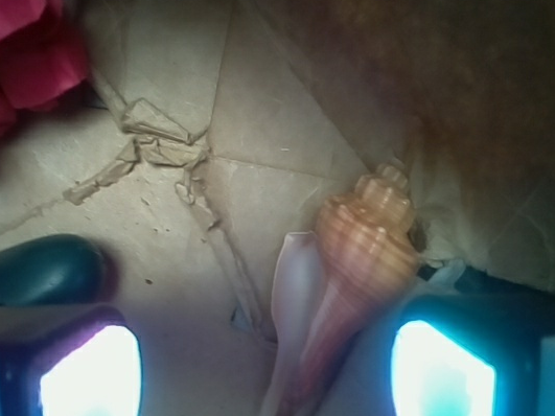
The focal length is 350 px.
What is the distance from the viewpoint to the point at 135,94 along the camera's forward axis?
0.323ft

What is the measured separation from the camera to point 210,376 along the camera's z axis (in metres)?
0.101

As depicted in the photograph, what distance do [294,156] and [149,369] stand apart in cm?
7.8

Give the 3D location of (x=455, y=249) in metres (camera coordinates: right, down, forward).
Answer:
(0.050, 0.012, 0.097)

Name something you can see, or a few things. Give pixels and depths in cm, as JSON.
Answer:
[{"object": "pickle", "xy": [24, 270], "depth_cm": 7.7}, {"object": "shell", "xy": [350, 281], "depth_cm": 8.3}, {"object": "red wad", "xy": [4, 39], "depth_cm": 5.9}]

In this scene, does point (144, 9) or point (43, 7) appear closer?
point (43, 7)

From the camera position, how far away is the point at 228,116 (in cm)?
10.6

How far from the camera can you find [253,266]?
0.346 feet

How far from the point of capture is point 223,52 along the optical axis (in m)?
0.106

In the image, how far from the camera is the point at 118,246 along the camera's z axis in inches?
3.86

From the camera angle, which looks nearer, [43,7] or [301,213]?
[43,7]

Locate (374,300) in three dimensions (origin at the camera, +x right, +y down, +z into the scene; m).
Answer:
(0.023, 0.022, 0.082)

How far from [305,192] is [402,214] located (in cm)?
3.3

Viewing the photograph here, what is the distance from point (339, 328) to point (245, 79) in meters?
0.078

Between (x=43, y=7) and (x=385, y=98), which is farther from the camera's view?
(x=385, y=98)

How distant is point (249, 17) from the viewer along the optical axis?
107mm

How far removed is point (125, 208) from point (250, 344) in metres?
0.055

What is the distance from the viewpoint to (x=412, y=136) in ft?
0.349
